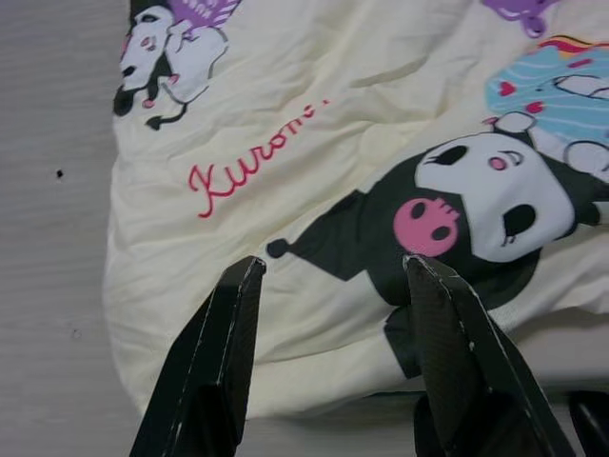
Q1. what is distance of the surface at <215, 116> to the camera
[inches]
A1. Close to 13.6 in.

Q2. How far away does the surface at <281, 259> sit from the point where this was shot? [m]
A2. It's roughly 0.287 m from the lens.

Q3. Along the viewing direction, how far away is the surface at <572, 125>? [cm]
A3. About 24.9 cm from the camera.

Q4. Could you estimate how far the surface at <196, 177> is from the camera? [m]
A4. About 0.332 m from the camera.

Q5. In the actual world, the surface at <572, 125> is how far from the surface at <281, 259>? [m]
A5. Roughly 0.212 m in a straight line.

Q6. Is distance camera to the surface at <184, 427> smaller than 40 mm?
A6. No

